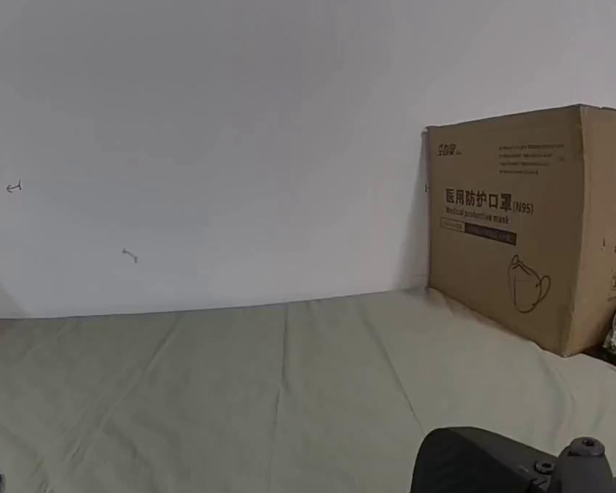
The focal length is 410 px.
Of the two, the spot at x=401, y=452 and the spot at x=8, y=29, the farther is the spot at x=8, y=29.
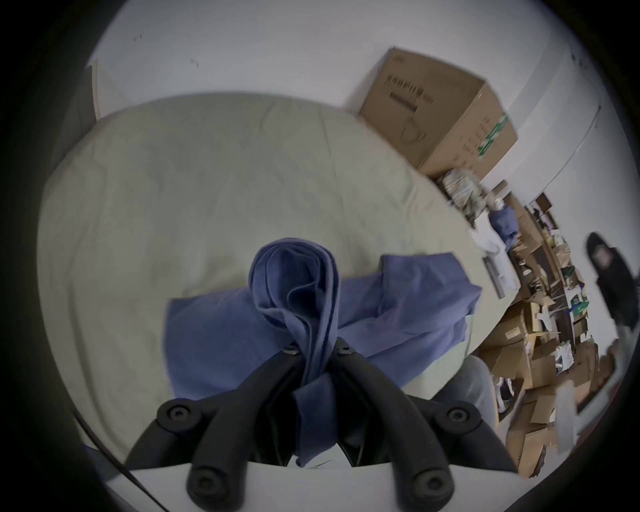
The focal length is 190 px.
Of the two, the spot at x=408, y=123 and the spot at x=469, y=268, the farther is the spot at x=408, y=123.
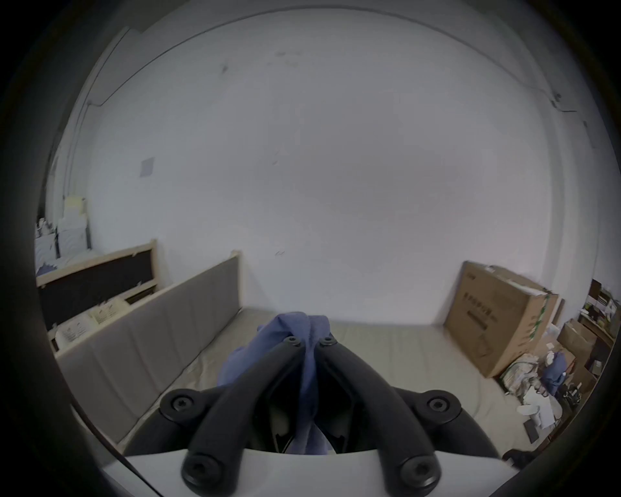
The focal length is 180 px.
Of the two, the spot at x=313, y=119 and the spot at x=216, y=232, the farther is the spot at x=216, y=232.
